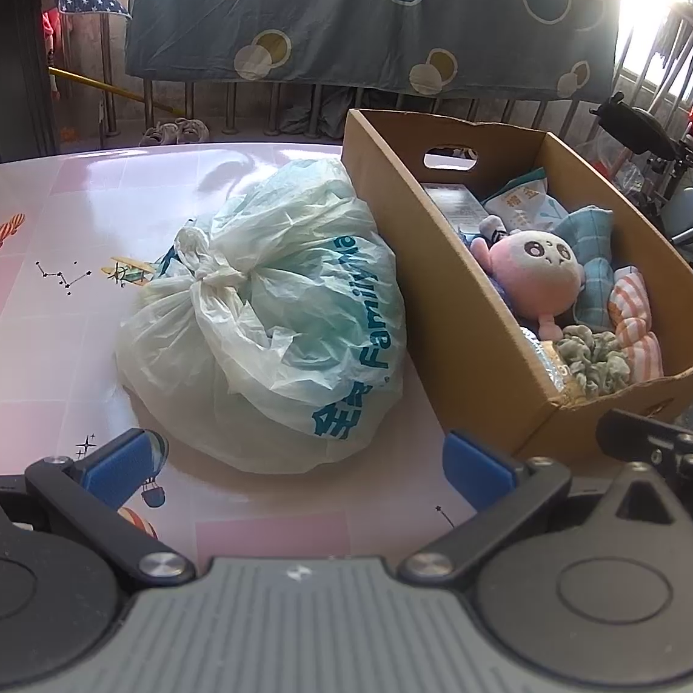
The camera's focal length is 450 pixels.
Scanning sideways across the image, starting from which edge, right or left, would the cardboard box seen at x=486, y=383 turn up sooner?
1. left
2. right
2

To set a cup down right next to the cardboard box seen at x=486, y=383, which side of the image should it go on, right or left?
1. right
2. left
1

